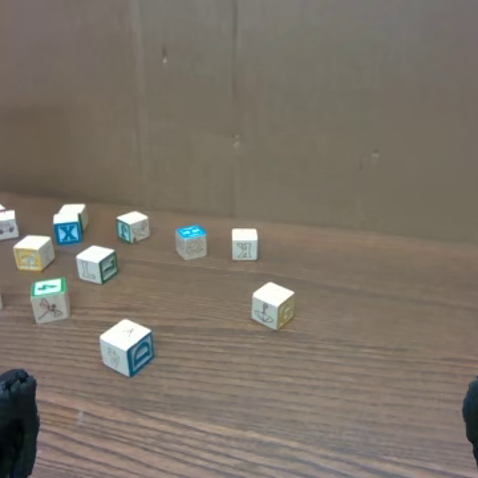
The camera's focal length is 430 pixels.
Question: For someone facing the camera, would it be right to tell them the block located at (126, 344) is on their left compared to the white cube located at (271, 298)?
Answer: No.

Question: Coming at the pale cube located at (49, 296) from the same side as the block located at (126, 344): is that the right or left in the camera image?
Answer: Right.

Question: If the white cube located at (271, 298) and the pale cube located at (49, 296) were packed in a box in reverse order from how the photo shows them, which side would the pale cube located at (49, 296) be on, left or right?
Answer: Right.

